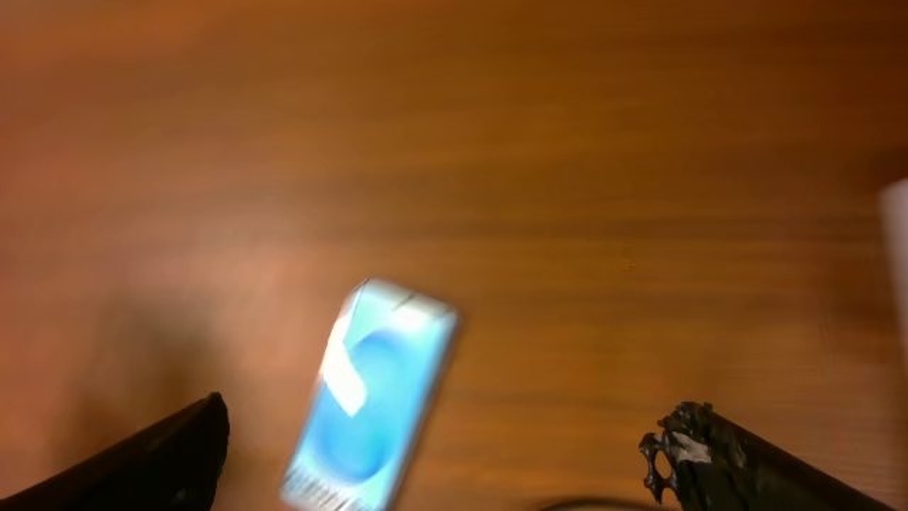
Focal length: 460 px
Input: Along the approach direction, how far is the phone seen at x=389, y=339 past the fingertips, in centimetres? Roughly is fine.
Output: 16 centimetres.
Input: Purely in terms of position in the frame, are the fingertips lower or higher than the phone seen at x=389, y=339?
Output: Lower.
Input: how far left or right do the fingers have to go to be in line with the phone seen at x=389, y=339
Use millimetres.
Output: Left by 38 millimetres.
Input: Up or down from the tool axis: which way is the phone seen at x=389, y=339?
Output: Down.
